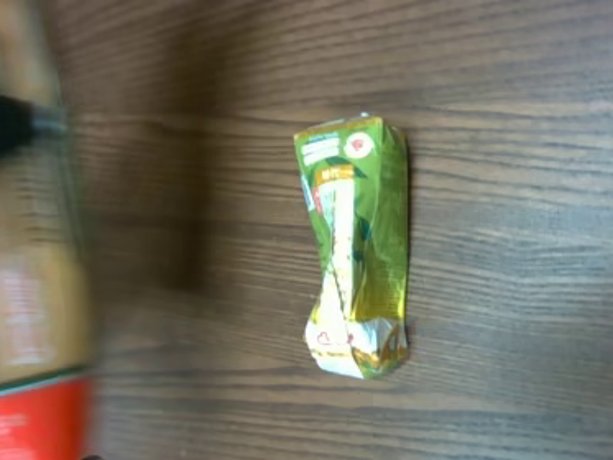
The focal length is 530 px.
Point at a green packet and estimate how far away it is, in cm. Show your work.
Pixel: (349, 148)
Edges: (349, 121), (362, 377)
Apparent span = √((362 - 349)² + (377 - 121)²) = 256 px
Actual span ≈ 13.7 cm
Distance from the camera = focal length · actual span / apparent span = 530 · 13.7 / 256 = 28.4 cm
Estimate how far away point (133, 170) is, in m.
0.394
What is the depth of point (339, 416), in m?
0.339
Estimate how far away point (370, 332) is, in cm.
28.1
